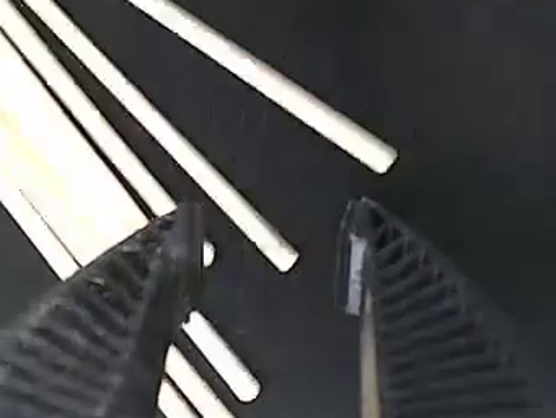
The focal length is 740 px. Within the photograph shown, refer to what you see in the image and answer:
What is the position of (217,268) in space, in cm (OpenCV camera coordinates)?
(-1.8, 1.8, 22.4)

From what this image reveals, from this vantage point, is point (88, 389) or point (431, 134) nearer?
point (88, 389)

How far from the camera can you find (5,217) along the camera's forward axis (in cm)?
21.2

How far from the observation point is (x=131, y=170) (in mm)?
215

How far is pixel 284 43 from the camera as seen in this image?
0.220m

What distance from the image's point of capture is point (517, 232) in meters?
0.232

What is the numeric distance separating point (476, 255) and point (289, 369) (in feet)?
0.217

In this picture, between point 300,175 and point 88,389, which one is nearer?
point 88,389

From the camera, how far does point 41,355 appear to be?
0.316ft

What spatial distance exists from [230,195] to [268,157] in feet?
0.053

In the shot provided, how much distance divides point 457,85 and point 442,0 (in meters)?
0.026

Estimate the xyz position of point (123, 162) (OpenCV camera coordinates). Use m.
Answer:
(-0.045, -0.013, 0.215)

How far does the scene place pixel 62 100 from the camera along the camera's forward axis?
0.697ft

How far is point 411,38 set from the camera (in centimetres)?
22.4

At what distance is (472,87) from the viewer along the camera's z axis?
8.94 inches

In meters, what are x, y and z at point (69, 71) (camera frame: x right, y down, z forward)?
(-0.061, -0.040, 0.212)

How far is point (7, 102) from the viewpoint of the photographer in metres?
0.210

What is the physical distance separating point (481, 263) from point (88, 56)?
0.133 meters

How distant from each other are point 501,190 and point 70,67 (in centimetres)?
13.5

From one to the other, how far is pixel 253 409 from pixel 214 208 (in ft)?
0.197

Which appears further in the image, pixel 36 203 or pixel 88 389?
pixel 36 203
